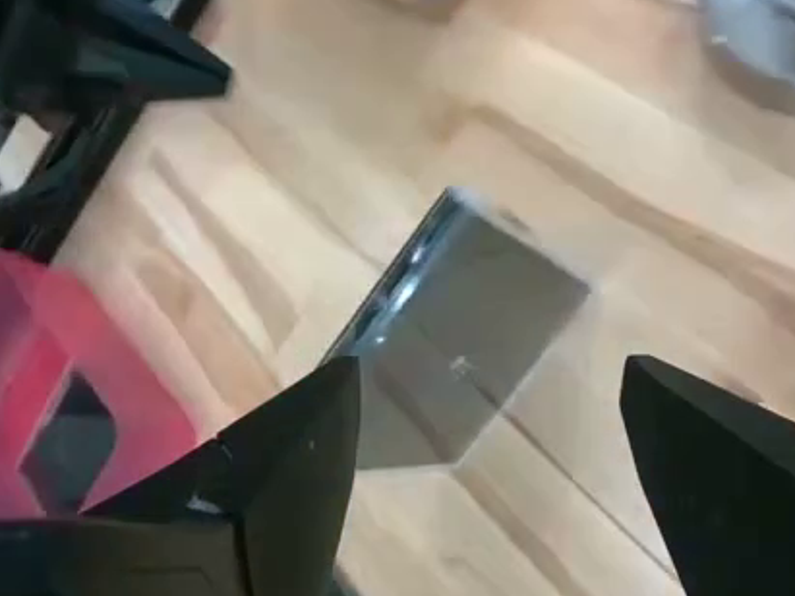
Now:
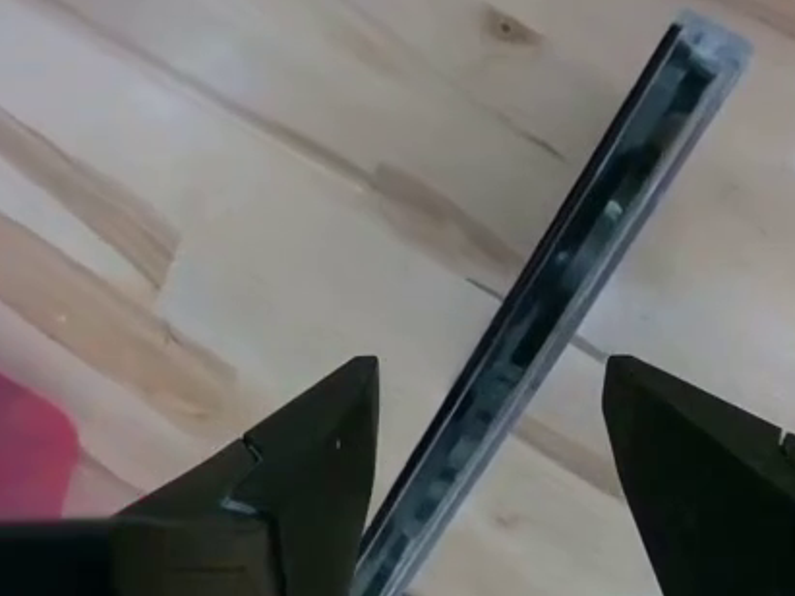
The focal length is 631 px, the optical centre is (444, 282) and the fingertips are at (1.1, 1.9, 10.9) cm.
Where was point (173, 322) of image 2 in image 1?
[279, 375]
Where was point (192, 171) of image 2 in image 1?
[318, 280]
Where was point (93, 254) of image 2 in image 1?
[248, 323]
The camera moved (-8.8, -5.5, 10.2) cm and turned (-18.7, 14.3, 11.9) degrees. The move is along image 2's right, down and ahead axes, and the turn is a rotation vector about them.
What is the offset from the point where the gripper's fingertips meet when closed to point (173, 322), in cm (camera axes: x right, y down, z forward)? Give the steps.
Match in image 1: (279, 375)
Lens distortion: small
With the camera's turn undone = (279, 375) rotated by (18.7, -14.3, -11.9) degrees = (99, 220)
Shift in y = 220 - 322 = -102 px
Pixels from centre = 220 - 282 = -62 px
Depth = (focal length · move down - pixels from centre · move ahead) / shift = (631 · (-5.5) - (-62) · 10.2) / (-102) = (-3470.5 - (-632.4)) / (-102) = -2838.1 / (-102) = 27.8 cm
Right of the camera = (x - centre x) · depth / focal length = (173 - 444) · 27.8 / 631 = -11.9 cm
Down from the camera = (y - centre y) · depth / focal length = (322 - 282) · 27.8 / 631 = 1.8 cm
Offset = (right, down, depth) - fingertips = (-11.9, 1.8, 27.8) - (1.1, 1.9, 10.9) = (-13.0, -0.1, 16.9) cm
Between the fingers? no
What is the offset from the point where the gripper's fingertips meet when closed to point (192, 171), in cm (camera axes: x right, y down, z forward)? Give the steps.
Match in image 1: (318, 280)
Lens distortion: small
With the camera's turn undone = (318, 280) rotated by (18.7, -14.3, -11.9) degrees = (109, 106)
Shift in x = 109 - 192 = -83 px
Pixels from centre = 109 - 444 = -335 px
Depth = (focal length · move right - pixels from centre · move ahead) / shift = (631 · (-8.8) - (-335) · 10.2) / (-83) = (-5552.8 - (-3417)) / (-83) = -2135.8 / (-83) = 25.7 cm
Right of the camera = (x - centre x) · depth / focal length = (192 - 444) · 25.7 / 631 = -10.3 cm
Down from the camera = (y - centre y) · depth / focal length = (171 - 282) · 25.7 / 631 = -4.5 cm
Offset = (right, down, depth) - fingertips = (-10.3, -4.5, 25.7) - (1.1, 1.9, 10.9) = (-11.4, -6.4, 14.8) cm
Between the fingers? no
